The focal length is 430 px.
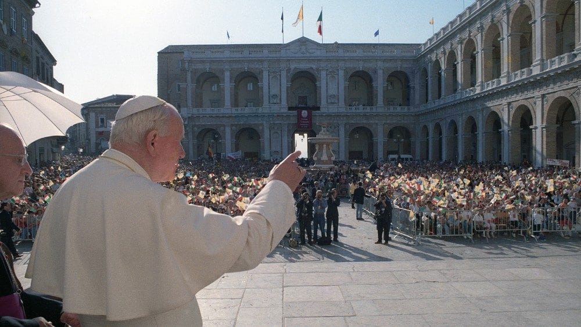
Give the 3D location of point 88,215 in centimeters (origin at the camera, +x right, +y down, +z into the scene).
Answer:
(-84, 21, 177)

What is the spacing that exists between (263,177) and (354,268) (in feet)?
52.6

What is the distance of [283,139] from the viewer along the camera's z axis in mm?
54562

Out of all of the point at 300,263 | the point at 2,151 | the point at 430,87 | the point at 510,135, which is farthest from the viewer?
the point at 430,87

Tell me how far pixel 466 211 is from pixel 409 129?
141 feet

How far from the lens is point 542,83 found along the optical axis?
28.2 metres

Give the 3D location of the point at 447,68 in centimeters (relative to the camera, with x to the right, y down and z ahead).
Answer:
(1631, -989, 4434)

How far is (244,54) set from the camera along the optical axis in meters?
54.3

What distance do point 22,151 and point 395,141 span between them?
56707mm

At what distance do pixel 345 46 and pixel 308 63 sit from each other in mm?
5677

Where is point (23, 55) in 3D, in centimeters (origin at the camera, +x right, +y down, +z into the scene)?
(-2007, -812, 3212)

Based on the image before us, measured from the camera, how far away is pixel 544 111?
2816 cm

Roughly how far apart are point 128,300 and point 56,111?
12.8ft

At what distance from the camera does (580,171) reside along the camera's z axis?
23172 mm

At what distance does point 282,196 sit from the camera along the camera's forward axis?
1976 millimetres

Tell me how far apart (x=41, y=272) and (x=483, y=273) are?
8.76 meters

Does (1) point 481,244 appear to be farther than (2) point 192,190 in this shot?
No

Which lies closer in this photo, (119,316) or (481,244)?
(119,316)

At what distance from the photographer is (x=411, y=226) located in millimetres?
12961

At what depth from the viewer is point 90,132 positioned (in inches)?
3073

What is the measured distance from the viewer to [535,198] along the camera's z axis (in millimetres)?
14258

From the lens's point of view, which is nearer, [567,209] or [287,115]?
[567,209]

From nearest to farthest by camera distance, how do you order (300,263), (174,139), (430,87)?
(174,139)
(300,263)
(430,87)
